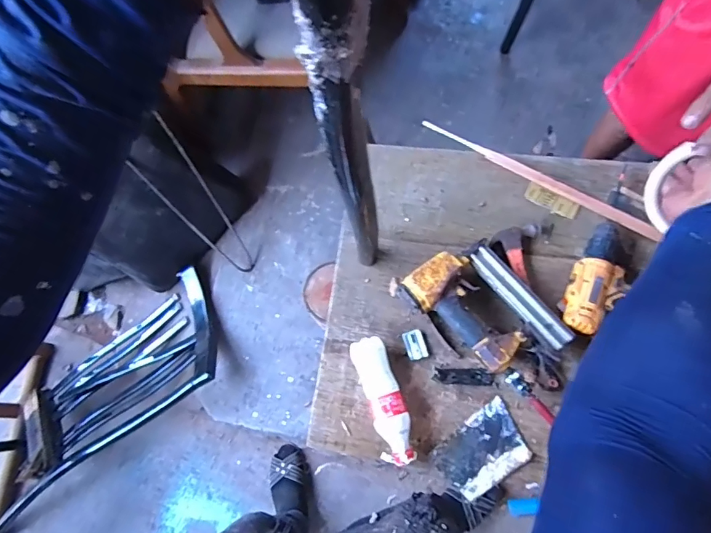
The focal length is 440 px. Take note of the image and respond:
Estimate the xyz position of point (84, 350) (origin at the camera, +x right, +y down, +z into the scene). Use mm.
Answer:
(-969, 302, 1539)

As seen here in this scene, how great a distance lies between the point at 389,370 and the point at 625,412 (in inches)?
16.71

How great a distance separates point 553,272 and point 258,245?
86.5cm

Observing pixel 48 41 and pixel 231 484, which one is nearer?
pixel 48 41

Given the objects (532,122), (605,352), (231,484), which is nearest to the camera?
(605,352)

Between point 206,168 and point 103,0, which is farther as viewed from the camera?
point 206,168

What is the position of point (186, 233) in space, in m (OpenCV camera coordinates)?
(-0.489, -0.093, 1.268)

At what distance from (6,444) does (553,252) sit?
162.6cm

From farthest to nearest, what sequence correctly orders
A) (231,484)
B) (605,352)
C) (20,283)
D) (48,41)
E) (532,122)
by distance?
(532,122), (231,484), (605,352), (20,283), (48,41)

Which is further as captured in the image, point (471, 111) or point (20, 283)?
point (471, 111)

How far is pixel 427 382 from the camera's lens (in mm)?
710

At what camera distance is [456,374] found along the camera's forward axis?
708 mm

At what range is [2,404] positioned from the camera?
4.450 ft

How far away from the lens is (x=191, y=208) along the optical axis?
1267mm

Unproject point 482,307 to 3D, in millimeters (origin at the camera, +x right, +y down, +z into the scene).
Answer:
(214, 70, 754)

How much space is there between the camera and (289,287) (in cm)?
132.2

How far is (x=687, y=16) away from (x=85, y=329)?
5.894ft

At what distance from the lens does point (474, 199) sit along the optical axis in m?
0.81

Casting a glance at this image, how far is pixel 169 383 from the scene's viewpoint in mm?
1303

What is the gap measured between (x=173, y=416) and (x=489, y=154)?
1.16 metres

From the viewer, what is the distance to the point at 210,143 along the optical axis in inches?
53.05

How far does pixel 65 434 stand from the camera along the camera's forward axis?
130.0 cm

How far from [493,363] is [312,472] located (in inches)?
31.75
